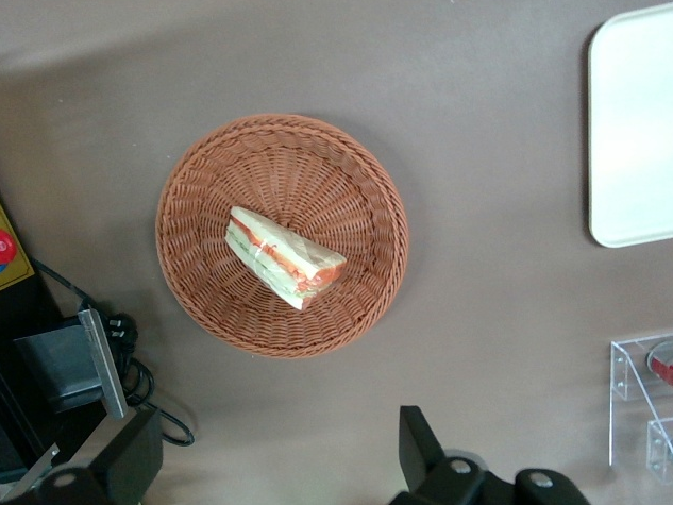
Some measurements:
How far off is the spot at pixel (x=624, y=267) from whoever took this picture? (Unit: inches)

around 21.0 in

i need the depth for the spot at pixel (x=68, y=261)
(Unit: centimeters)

around 54.9 cm

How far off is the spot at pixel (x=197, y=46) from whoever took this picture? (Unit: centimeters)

around 47.0 cm

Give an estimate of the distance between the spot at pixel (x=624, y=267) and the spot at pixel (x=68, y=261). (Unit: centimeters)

around 73.5 cm

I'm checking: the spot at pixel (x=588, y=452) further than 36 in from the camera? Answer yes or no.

no

